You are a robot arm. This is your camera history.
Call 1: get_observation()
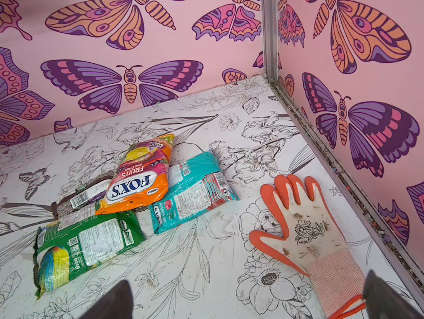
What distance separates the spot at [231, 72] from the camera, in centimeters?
72.5 cm.
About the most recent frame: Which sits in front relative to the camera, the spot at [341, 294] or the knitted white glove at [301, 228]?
The spot at [341, 294].
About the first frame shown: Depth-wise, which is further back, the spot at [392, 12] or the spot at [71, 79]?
The spot at [71, 79].
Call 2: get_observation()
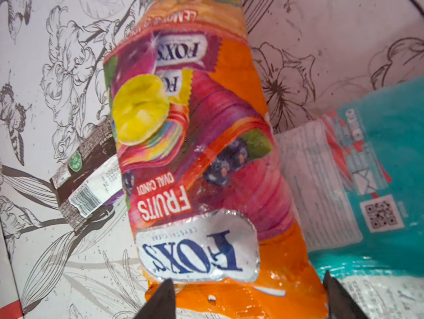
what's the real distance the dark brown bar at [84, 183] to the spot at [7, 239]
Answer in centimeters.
21.2 cm.
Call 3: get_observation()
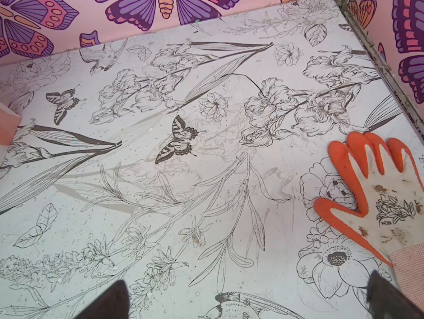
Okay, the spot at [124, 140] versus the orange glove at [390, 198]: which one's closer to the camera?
The orange glove at [390, 198].
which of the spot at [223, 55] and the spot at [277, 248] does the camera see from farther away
The spot at [223, 55].
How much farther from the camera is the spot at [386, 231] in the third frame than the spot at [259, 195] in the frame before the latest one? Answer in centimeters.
16.1 cm.
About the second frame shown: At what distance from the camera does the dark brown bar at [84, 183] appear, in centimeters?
21.2 cm.
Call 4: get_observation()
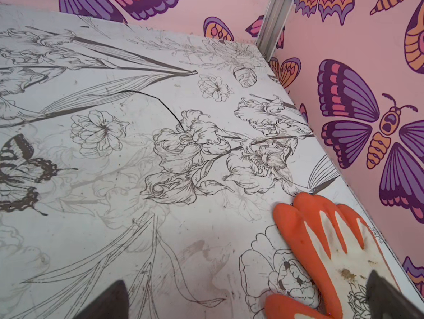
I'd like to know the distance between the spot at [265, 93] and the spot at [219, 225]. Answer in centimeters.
25.3 cm.
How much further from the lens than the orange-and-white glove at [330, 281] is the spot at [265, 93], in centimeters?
20.6 cm.
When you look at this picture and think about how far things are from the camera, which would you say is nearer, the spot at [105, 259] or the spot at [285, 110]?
The spot at [105, 259].
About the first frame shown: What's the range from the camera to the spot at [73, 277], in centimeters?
41.4 cm.
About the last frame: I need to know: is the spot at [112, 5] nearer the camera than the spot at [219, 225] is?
No.
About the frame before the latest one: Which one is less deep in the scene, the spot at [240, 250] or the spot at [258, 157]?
The spot at [240, 250].
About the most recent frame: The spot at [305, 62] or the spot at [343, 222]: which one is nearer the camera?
The spot at [343, 222].
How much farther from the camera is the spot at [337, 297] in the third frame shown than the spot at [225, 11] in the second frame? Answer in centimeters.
15.4 cm.
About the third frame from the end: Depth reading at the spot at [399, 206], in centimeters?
8.2 cm.
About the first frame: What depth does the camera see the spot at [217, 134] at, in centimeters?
57.3 cm.
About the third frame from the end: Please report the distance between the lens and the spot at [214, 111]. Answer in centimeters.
10.1 cm.
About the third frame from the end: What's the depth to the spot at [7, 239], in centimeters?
34.4 cm.
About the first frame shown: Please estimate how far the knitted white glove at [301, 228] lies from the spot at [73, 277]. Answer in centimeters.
35.7 cm.
